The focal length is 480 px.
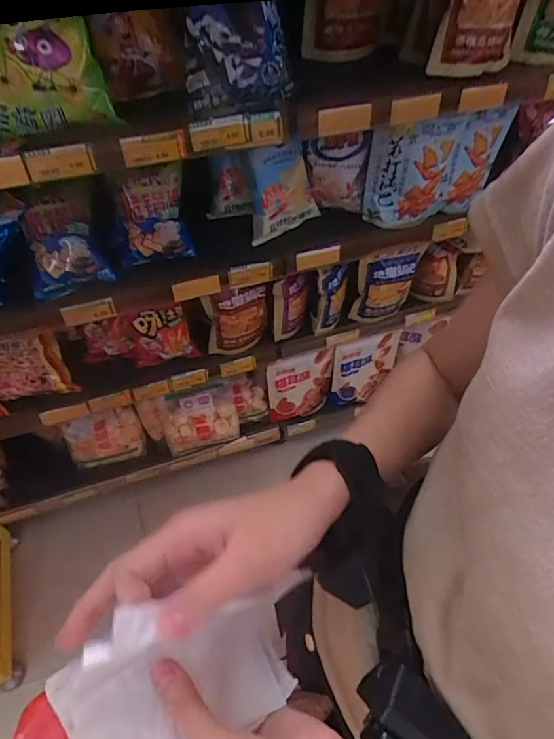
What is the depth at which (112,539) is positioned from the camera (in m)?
1.22

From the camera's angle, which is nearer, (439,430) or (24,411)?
(439,430)

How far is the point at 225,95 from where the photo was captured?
27.22 inches

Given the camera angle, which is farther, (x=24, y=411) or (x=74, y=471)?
(x=74, y=471)

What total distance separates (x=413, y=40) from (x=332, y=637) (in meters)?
0.90

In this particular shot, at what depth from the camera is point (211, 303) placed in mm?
956

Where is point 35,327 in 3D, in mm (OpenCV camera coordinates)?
(-420, -73, 831)

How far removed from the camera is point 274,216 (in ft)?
3.01

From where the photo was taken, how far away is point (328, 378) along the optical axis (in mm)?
1242

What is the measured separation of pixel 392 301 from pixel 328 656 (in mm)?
888

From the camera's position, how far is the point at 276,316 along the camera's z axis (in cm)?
107.0

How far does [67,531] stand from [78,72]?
3.417 ft

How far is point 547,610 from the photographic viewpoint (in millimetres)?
200

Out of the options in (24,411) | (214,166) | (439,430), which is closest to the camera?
(439,430)

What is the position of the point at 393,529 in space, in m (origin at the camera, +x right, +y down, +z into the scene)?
(0.076, 0.104, 0.311)

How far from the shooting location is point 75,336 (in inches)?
40.13

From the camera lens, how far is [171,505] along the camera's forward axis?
1291mm

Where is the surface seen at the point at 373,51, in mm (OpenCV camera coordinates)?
(172, -568, 853)

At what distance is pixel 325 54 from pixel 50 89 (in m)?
0.48

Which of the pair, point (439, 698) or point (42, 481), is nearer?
point (439, 698)

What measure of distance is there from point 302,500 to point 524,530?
0.10 metres

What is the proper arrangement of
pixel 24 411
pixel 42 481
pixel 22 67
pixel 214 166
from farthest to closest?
pixel 42 481
pixel 24 411
pixel 214 166
pixel 22 67

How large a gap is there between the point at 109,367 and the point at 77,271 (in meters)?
0.29
